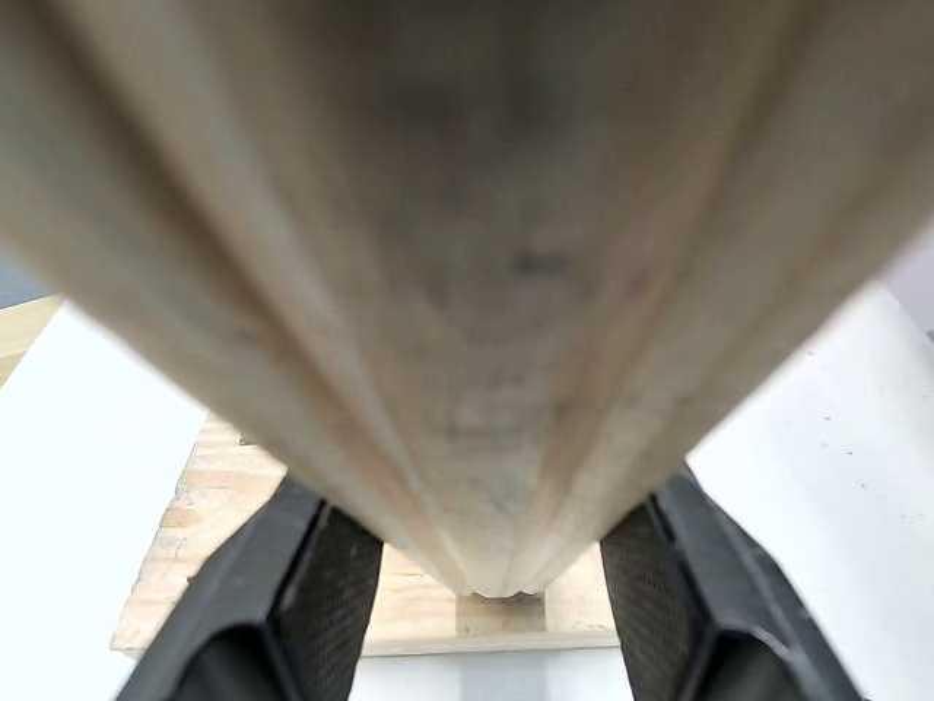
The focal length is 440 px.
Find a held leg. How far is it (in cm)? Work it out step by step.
Position in the image: (482, 263)
Endpoints: (67, 297), (848, 297)
Size in the image = 848 - 67 = 781 px
Physical size ≈ 7.3 cm
Distance from the camera = focal length × physical size / size in the image = 440 × 7.3 / 781 = 4.1 cm
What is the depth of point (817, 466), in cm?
22.1
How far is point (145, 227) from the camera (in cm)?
3.7
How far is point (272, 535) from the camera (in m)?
0.060
